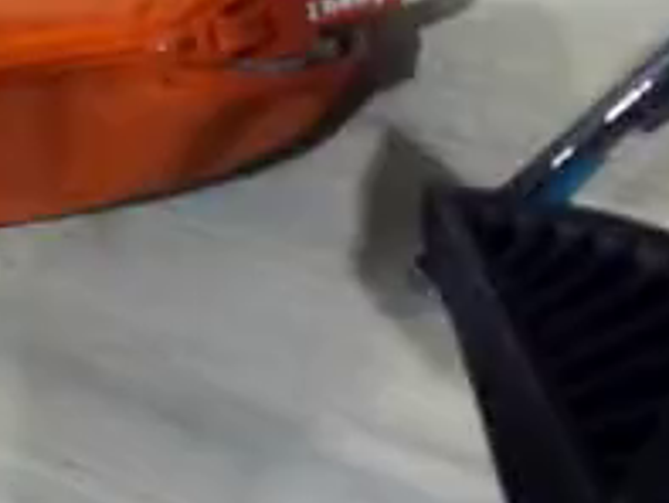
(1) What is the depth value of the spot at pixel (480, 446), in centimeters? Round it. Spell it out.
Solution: Thirty-nine centimetres
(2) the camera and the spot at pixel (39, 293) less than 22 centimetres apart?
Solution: No
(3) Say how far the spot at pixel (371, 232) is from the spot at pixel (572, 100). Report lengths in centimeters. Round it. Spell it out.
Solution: Seven centimetres
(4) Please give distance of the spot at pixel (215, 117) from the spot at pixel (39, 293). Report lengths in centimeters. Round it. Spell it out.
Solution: Thirteen centimetres
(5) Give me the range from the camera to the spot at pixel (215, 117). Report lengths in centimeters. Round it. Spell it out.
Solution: Thirty-three centimetres
